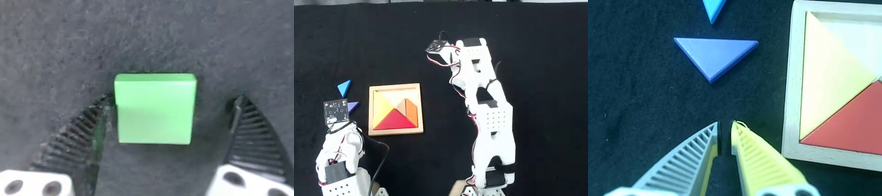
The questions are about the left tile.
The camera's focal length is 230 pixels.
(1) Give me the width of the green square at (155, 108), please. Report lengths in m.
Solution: About 0.039 m, judging by the image.
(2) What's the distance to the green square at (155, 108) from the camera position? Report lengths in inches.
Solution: Maybe 4.8 in.
